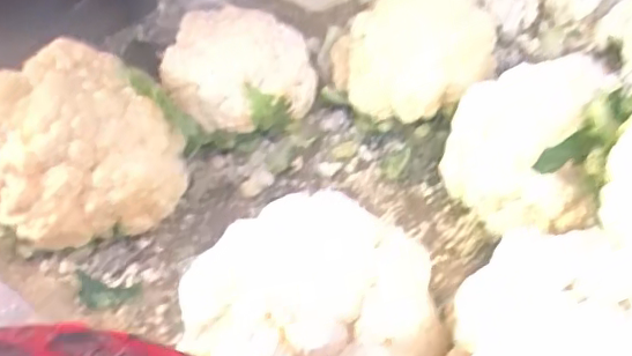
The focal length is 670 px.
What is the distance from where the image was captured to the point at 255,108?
691 mm

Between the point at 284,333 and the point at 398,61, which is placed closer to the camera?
the point at 284,333

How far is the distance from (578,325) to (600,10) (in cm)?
60.9

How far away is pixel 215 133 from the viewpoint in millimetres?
708

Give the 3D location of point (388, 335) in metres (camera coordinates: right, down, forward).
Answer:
(0.047, 0.101, 0.431)

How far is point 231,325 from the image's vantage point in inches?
16.54

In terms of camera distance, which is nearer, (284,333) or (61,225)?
(284,333)

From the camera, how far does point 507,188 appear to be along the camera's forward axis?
57.6cm

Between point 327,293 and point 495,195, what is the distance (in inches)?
8.86

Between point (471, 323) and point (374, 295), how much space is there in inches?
2.67

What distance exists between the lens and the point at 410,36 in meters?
0.700

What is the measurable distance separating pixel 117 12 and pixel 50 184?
1.878ft

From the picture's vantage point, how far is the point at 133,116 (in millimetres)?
602

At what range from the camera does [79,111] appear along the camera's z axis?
570 millimetres

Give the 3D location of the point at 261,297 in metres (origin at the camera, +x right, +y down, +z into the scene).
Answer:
(-0.035, 0.076, 0.429)

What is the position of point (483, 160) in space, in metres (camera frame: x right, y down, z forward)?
(0.152, -0.016, 0.607)

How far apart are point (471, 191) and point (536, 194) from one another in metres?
0.074

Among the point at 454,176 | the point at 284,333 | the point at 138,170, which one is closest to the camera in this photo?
the point at 284,333

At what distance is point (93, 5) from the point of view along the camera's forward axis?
107.1 centimetres

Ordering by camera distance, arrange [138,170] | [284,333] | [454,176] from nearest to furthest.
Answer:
[284,333] → [138,170] → [454,176]

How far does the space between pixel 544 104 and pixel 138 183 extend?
1.168 ft

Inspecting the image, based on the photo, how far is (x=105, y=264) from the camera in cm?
65.9

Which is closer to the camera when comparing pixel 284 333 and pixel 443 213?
pixel 284 333
